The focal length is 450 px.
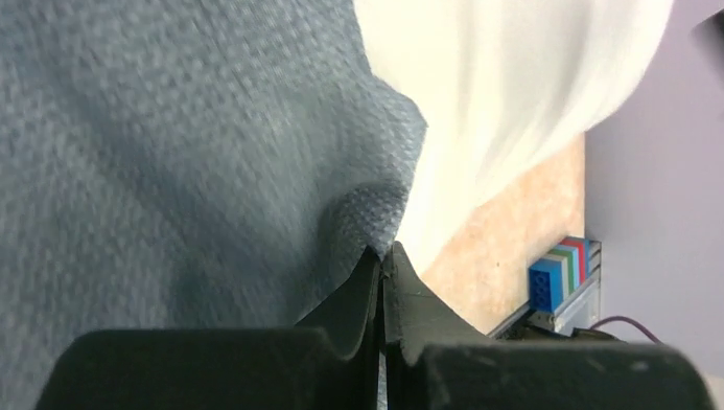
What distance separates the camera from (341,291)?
0.102 meters

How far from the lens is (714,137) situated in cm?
65.0

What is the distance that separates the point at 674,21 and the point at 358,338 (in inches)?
31.48

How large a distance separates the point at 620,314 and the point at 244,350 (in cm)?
95.6

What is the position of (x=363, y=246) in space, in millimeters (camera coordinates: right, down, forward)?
(0, 13, 141)

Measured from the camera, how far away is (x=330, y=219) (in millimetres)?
148

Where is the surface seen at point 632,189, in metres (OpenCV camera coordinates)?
(0.468, -0.026, 0.754)

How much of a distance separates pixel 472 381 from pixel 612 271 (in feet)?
3.009

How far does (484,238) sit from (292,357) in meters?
0.531

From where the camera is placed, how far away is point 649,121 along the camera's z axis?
708mm

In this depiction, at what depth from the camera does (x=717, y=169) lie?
2.158ft

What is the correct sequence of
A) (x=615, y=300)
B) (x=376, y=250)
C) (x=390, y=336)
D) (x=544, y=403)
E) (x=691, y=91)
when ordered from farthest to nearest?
1. (x=615, y=300)
2. (x=691, y=91)
3. (x=376, y=250)
4. (x=390, y=336)
5. (x=544, y=403)

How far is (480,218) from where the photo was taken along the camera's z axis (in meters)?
0.531

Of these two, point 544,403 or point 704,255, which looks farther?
point 704,255

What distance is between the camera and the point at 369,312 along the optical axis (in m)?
0.091

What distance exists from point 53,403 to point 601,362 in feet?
0.129

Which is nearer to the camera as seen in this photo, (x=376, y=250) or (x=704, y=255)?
(x=376, y=250)

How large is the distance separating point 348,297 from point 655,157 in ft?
2.601

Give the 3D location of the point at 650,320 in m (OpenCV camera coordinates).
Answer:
(0.522, 0.209, 0.791)

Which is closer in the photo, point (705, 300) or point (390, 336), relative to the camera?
point (390, 336)

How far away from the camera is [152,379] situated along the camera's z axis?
3.3 cm

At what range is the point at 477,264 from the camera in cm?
53.7

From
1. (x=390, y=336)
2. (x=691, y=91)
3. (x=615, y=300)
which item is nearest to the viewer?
(x=390, y=336)
